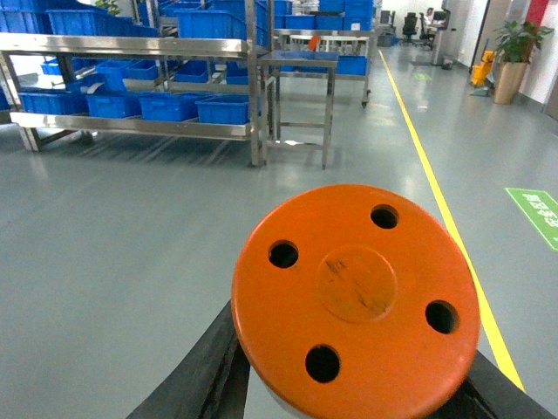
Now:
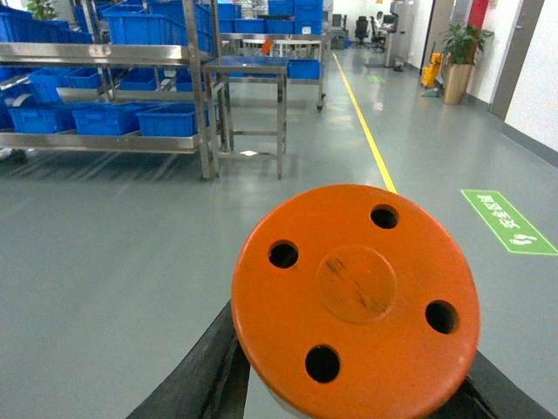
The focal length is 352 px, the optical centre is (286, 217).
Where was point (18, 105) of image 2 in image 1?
[92, 92]
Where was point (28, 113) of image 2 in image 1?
[101, 100]
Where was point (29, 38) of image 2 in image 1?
[108, 32]
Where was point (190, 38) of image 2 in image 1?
[249, 33]
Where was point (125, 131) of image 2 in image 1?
[184, 118]
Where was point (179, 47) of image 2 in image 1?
[238, 41]
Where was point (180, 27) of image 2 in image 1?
[240, 22]
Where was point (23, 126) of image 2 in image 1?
[97, 110]
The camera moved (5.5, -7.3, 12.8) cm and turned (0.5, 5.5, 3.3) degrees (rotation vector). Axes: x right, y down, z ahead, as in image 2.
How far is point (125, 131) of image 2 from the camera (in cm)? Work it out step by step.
Match in image 1: (184, 118)
Lens distortion: small
Corrected for the turn = (184, 118) rotated by (-0.5, -5.5, -3.3) degrees = (141, 125)
Disparity in x = 141 - 125 = 16 px
Pixels from centre = 141 - 286 = -145 px
Depth = (focal length · move right - pixels from centre · move ahead) / disparity = (352 · 5.5 - (-145) · 12.8) / 16 = (1936 - (-1856)) / 16 = 3792 / 16 = 237.0 cm
